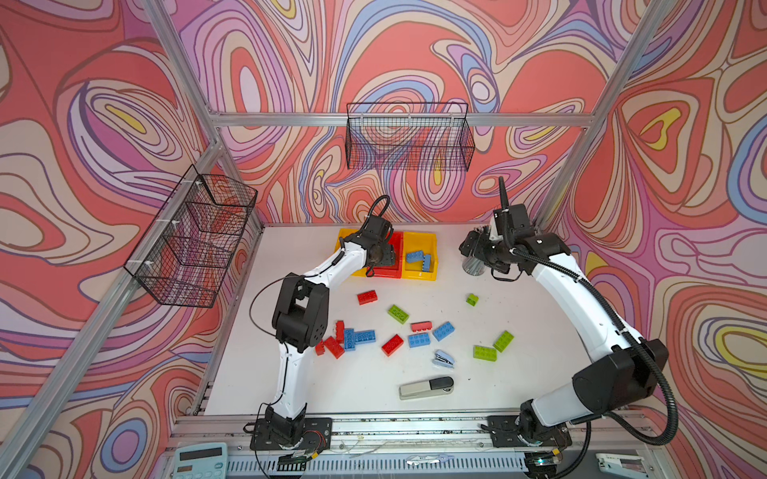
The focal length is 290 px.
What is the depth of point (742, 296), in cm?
55.2
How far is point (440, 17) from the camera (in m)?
0.770
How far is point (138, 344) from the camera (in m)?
0.662
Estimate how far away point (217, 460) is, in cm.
68.7
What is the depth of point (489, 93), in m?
0.905
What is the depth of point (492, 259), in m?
0.704
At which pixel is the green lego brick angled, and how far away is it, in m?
(505, 339), 0.901 m
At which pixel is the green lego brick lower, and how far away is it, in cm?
(487, 354), 86.7 cm
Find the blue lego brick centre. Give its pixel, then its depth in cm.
(419, 339), 90.2 cm
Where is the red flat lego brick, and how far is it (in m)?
(418, 326), 0.925 m
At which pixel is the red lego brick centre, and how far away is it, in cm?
(389, 347), 87.8 cm
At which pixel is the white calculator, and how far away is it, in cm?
(192, 460), 68.4 cm
